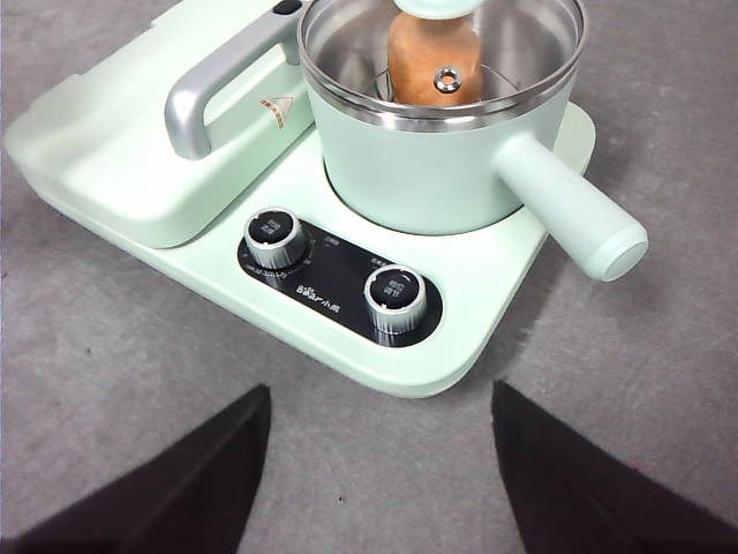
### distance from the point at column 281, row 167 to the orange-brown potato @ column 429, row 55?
0.130 meters

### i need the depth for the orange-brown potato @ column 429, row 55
0.288 meters

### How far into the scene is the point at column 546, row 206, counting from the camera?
0.253 meters

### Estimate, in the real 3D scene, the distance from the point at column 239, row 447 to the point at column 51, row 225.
0.408 meters

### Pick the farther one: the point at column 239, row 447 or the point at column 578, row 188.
the point at column 578, row 188

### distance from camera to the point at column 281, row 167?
0.363 meters

